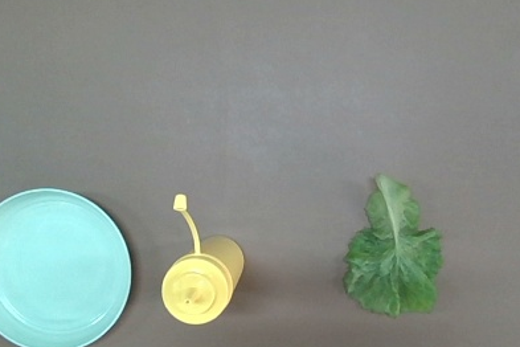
Input: If the yellow bottle at 197,286 shifted slightly left in the frame, would the horizontal distance between the yellow bottle at 197,286 and the lettuce shrink?
Output: No.
Input: If this photo were mirrored top-to-bottom, would the yellow bottle at 197,286 appear on the left or right of the lettuce?
Output: Left.
